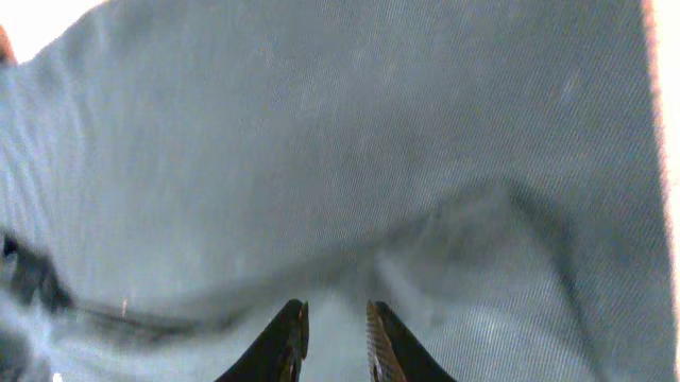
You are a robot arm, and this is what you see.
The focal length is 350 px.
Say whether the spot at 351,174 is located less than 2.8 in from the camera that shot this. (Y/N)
N.

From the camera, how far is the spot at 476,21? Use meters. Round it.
Roughly 0.10 m.

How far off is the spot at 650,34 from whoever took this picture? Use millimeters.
Roughly 84 mm.

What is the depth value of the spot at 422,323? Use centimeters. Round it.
Roughly 13 cm.

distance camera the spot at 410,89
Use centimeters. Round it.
Roughly 12 cm.

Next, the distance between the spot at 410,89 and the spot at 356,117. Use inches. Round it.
Roughly 1 in.

